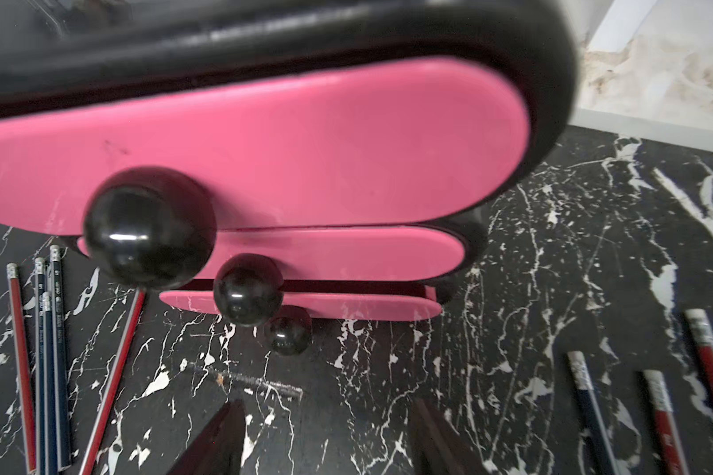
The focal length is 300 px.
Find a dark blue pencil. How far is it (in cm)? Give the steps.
Pixel: (61, 393)
Opposite edges: (54, 245), (64, 469)
Apparent size = sqrt((64 - 54)^2 + (469 - 245)^2) = 224 px
True size ≈ 18.7 cm
Depth = focal length * true size / apparent size = 300 * 18.7 / 224 = 25.0 cm
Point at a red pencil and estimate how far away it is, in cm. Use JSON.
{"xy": [125, 337], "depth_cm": 23.6}
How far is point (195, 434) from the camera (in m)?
0.202
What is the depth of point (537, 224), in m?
0.213
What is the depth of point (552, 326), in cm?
18.7
